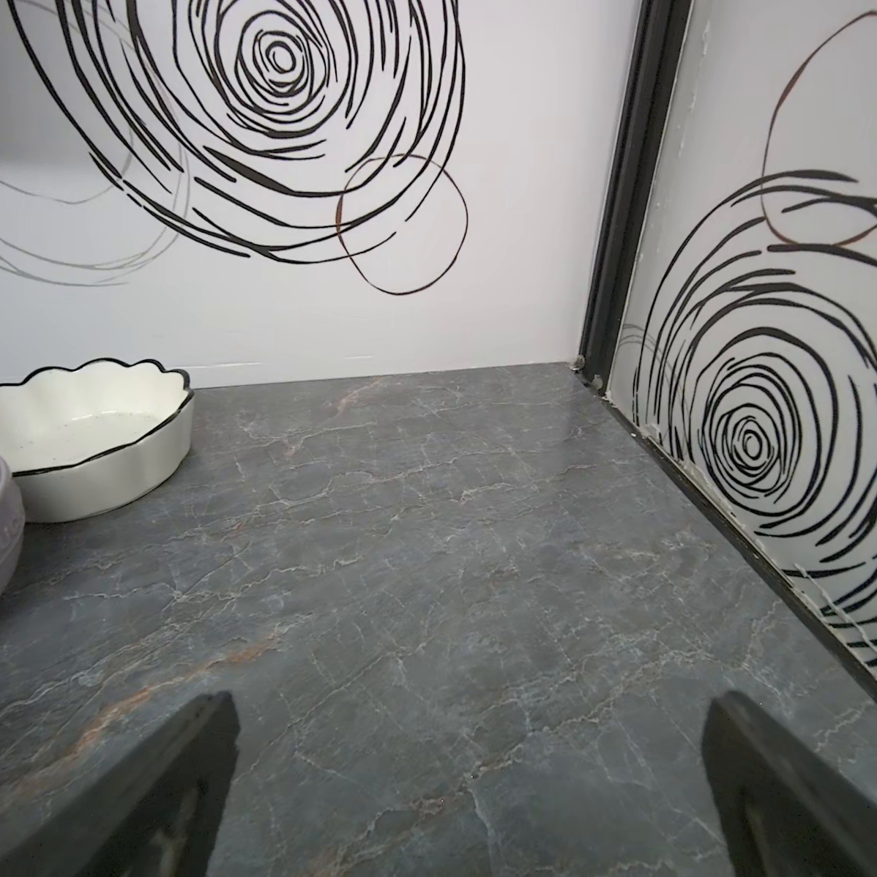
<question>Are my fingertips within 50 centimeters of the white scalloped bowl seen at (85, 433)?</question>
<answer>Yes.</answer>
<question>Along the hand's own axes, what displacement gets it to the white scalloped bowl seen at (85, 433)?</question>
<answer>Left 28.3 centimeters, down 6.9 centimeters, forward 25.7 centimeters.</answer>
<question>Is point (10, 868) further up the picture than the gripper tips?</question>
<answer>No.</answer>
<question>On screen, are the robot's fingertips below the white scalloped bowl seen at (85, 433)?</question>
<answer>Yes.</answer>
